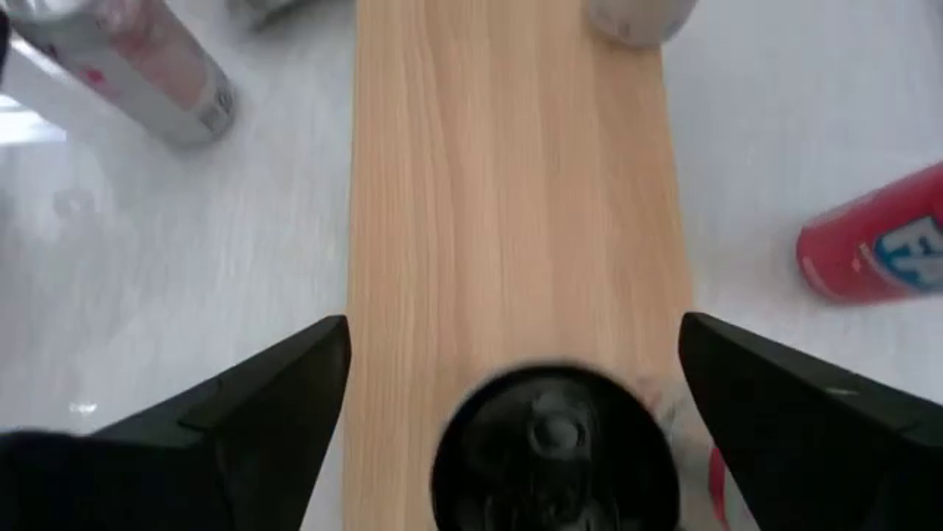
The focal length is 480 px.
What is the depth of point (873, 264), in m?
0.26
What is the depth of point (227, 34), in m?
0.36
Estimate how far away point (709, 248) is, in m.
0.32
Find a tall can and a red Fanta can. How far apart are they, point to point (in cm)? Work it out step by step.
Tall can: at (120, 42), depth ≈ 24.0 cm
Red Fanta can: at (870, 248), depth ≈ 25.5 cm
Offset in the image plane ≈ 40.8 cm
Depth offset = 25.5 - 24.0 = 1.5 cm
Total distance = sqrt(offset in the image plane^2 + depth offset^2) = sqrt(40.8^2 + 1.5^2) = 40.8 cm
